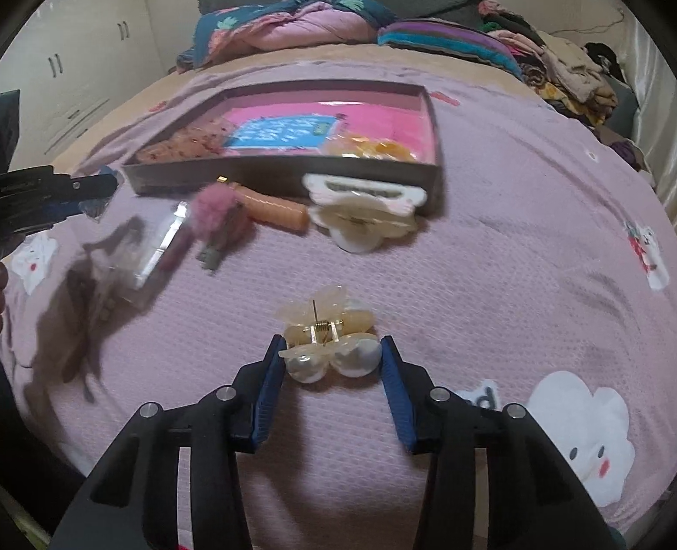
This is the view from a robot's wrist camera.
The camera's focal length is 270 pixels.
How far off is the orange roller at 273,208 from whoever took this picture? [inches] 6.5
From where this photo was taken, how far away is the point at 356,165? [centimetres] 15.7
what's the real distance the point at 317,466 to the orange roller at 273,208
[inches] 5.8
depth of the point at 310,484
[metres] 0.089
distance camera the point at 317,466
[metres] 0.094
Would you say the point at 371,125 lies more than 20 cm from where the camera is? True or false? true
